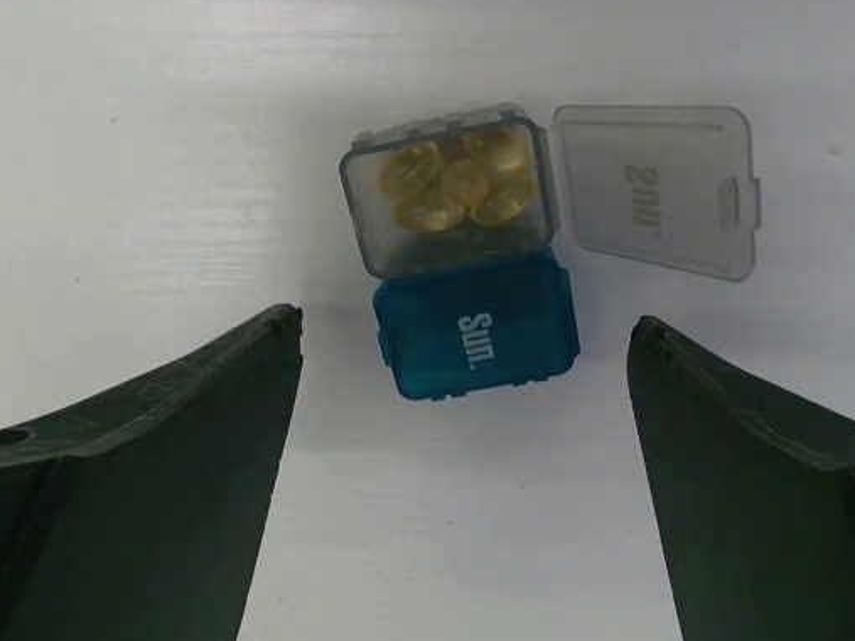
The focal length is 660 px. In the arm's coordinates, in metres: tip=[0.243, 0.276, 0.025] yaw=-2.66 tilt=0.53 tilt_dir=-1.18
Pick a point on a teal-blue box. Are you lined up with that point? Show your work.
Teal-blue box: at (474, 326)
Spot straight below the gripper: (460, 325)
Gap right in the image ≈ 0.002 m
Gap up in the image ≈ 0.004 m
Image right, in the arm's axes = (cos(yaw), sin(yaw)) = (cos(-2.66), sin(-2.66)) = (-0.886, -0.463)
Image up, in the arm's axes = (-sin(yaw), cos(yaw)) = (0.463, -0.886)
Move = gap right * image right + gap up * image up = 0.002 * (-0.886, -0.463) + 0.004 * (0.463, -0.886) = (0.000, -0.004) m
Goal = tip + move = (0.243, 0.276) + (0.000, -0.004) = (0.243, 0.272) m
Distance to move = sqrt(0.000^2 + (-0.004)^2) = 0.004 m
Lined up (within 0.02 m)? 0.004 < 0.02, so yes
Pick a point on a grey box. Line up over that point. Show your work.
Grey box: at (363, 204)
Spot straight below the gripper: (460, 325)
Gap right in the image ≈ -0.020 m
Gap up in the image ≈ 0.030 m
Image right, in the arm's axes = (cos(yaw), sin(yaw)) = (cos(-2.66), sin(-2.66)) = (-0.886, -0.463)
Image up, in the arm's axes = (-sin(yaw), cos(yaw)) = (0.463, -0.886)
Move = gap right * image right + gap up * image up = -0.020 * (-0.886, -0.463) + 0.030 * (0.463, -0.886) = (0.032, -0.017) m
Goal = tip + move = (0.243, 0.276) + (0.032, -0.017) = (0.275, 0.259) m
Distance to move = sqrt(0.032^2 + (-0.017)^2) = 0.036 m
Already lined up (within 0.02 m)? 0.036 >= 0.02, so no
